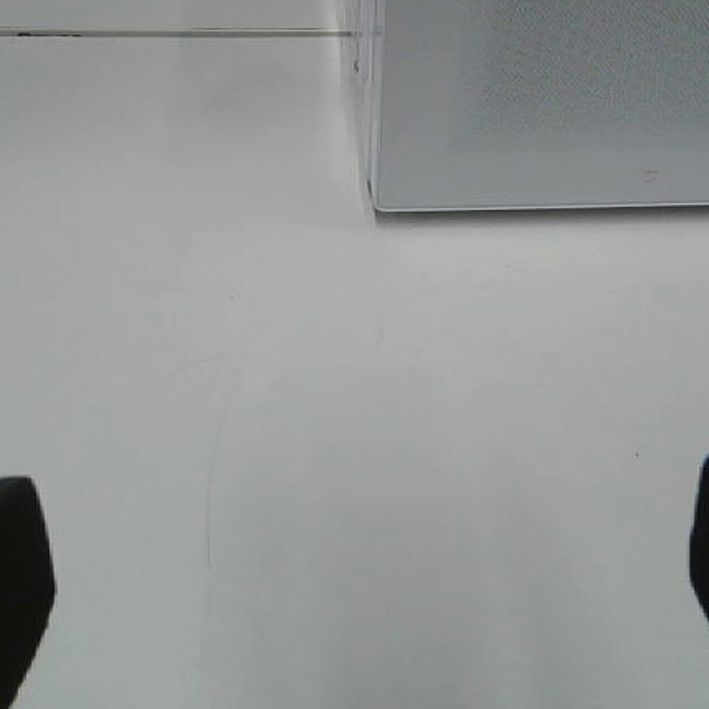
The side offset from the fingertips to the microwave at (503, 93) works out to 3 in right.
